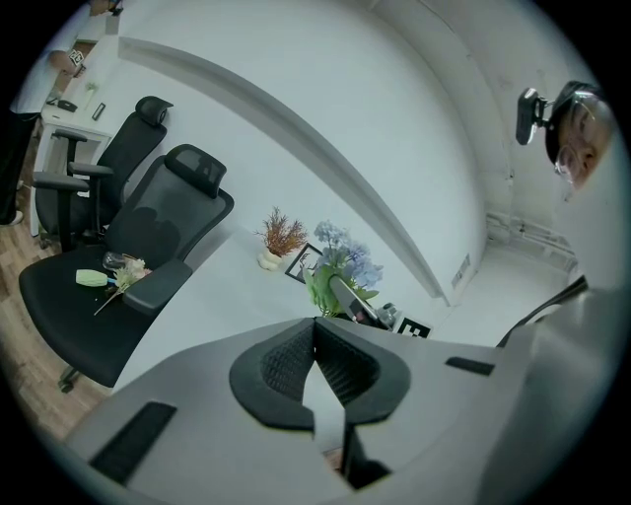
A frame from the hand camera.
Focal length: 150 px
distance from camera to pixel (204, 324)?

23.5 centimeters

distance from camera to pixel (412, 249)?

131.6 centimeters

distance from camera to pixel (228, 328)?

26.9 centimeters

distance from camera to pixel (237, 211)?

86.6 centimeters

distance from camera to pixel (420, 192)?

102.9 centimeters

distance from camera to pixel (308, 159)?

88.2 centimeters

